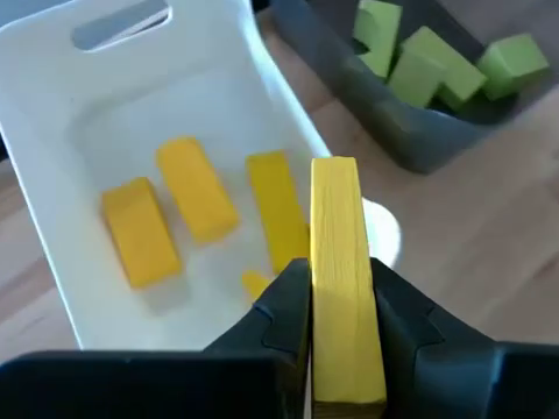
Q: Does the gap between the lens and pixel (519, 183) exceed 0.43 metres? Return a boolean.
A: False
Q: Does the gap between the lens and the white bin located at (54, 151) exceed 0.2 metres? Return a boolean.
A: True
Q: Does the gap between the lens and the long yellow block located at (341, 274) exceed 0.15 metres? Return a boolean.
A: False
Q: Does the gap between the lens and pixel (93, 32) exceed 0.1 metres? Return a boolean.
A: True
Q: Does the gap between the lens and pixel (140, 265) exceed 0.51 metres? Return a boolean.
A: False
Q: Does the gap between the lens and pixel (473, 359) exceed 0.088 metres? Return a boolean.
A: False
